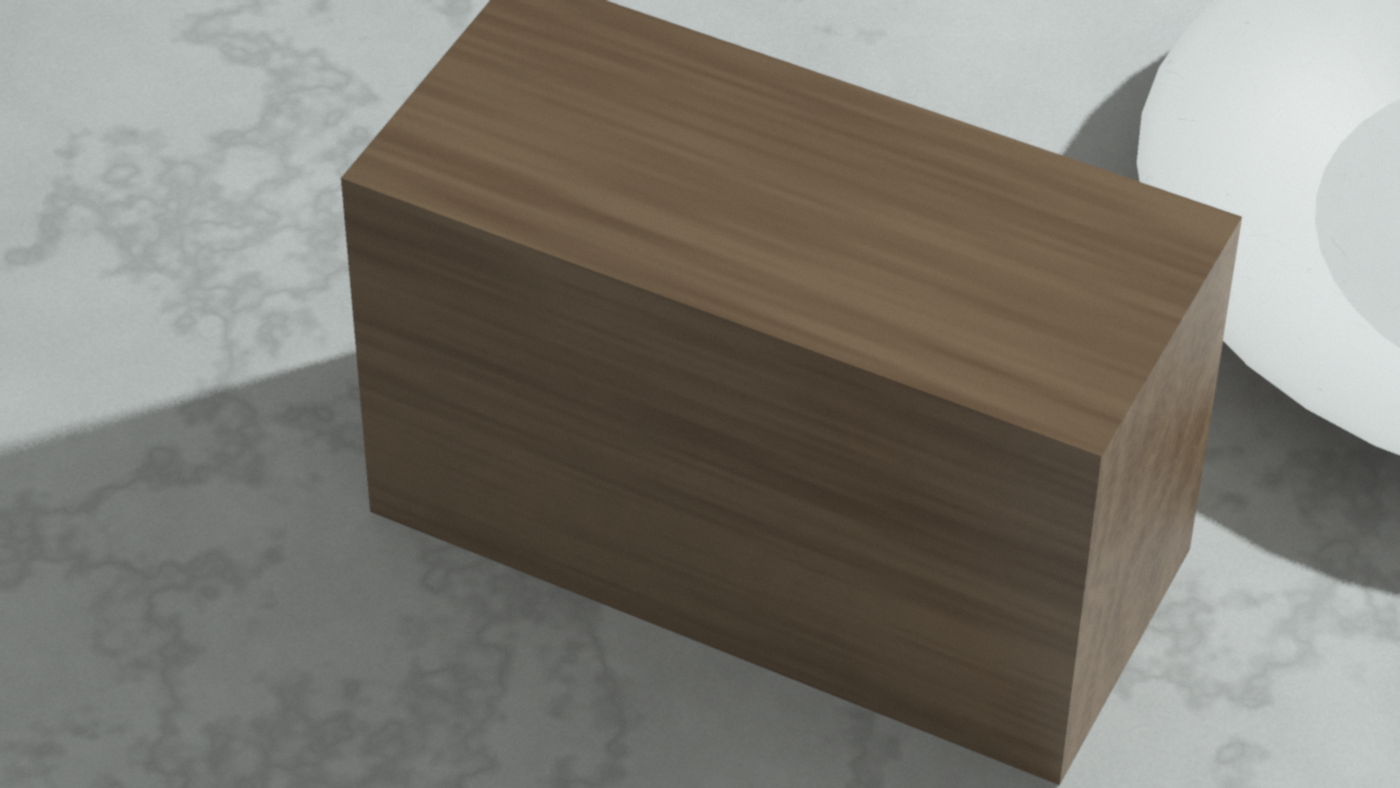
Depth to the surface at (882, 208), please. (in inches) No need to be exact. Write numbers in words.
Twenty-four inches.
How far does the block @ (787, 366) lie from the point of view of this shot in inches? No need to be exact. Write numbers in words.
Twenty-four inches.
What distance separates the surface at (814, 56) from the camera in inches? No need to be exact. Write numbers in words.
Thirty inches.
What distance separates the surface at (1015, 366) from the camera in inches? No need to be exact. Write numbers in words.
Twenty-three inches.
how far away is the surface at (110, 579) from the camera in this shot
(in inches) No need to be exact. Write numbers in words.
Twenty-six inches.
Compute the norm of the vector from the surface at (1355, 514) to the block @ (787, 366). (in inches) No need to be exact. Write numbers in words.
Five inches.
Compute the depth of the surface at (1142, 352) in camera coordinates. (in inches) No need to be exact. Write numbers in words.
Twenty-three inches.
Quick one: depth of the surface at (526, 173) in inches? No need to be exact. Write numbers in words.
Twenty-four inches.
